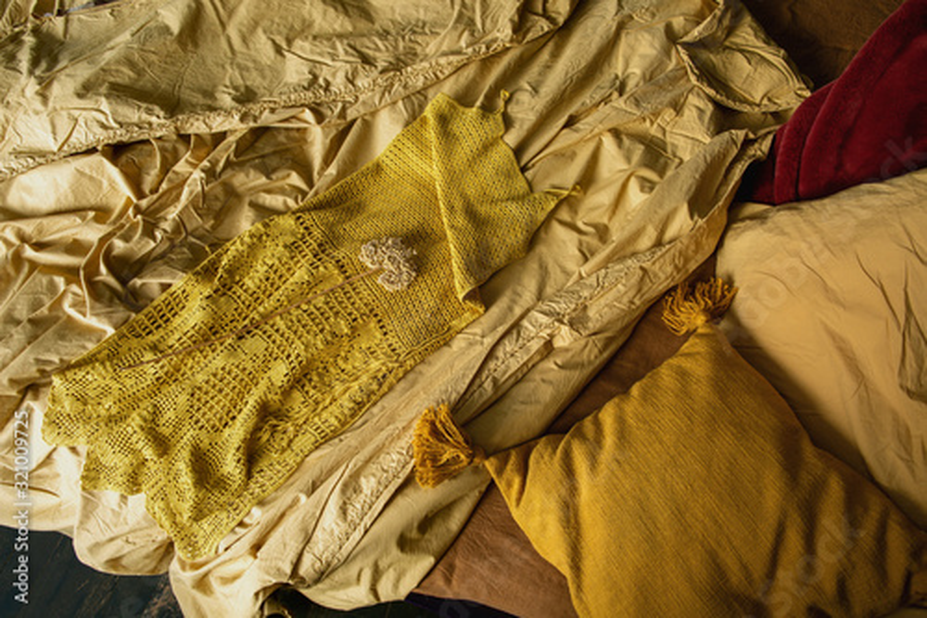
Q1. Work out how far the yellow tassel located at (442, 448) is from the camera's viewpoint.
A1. Its depth is about 73.6 cm.

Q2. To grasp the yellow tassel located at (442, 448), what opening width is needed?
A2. I'd estimate 8.0 cm.

